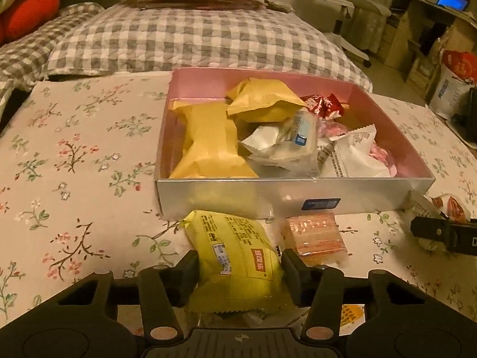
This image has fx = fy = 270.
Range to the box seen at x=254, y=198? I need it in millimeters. The camera is 195 mm from the box seen at x=254, y=198.
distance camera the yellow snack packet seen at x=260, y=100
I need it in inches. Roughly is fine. Roughly 9 in from the viewpoint.
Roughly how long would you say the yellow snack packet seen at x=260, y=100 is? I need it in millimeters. 67 mm or so.
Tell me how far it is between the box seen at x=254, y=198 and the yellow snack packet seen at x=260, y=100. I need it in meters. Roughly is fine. Estimated: 0.10 m.
